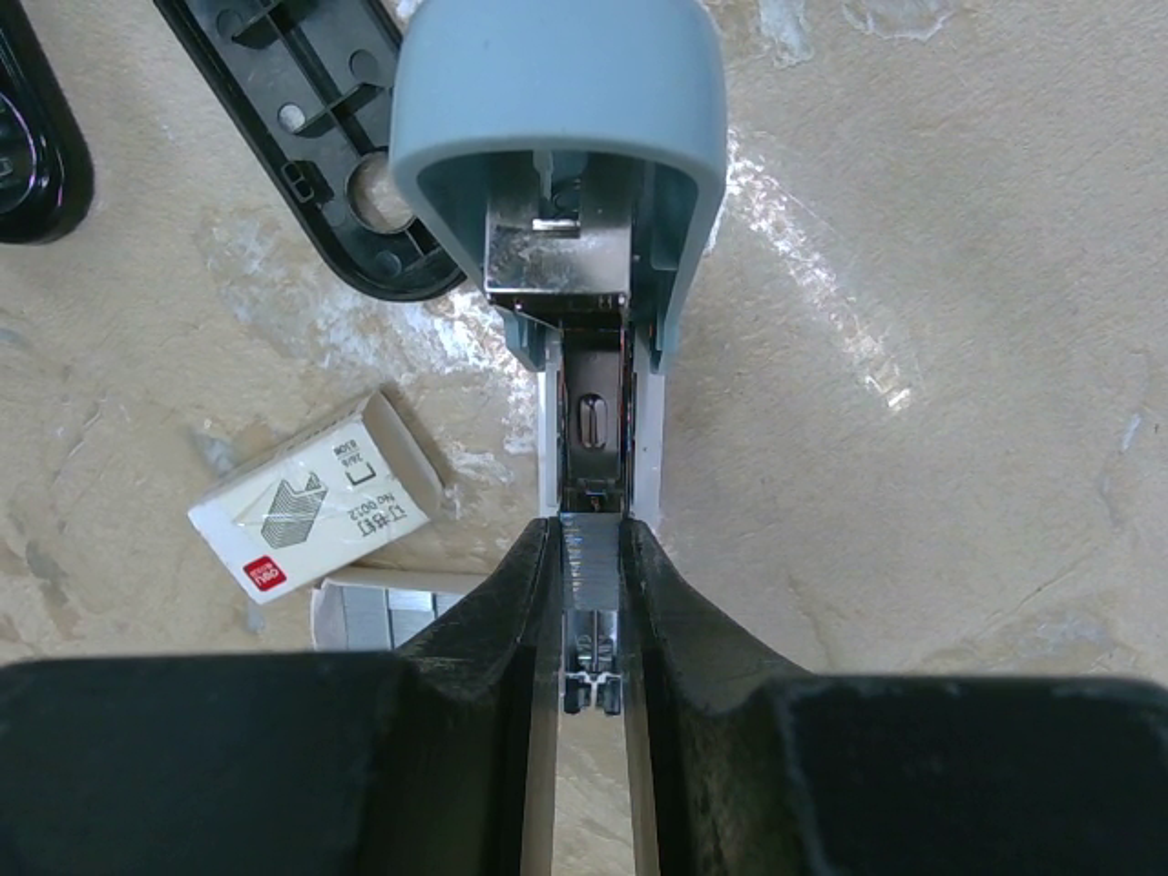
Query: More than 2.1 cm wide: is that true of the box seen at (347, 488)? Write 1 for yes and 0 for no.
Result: 1
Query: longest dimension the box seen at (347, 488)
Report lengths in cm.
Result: 5.6 cm
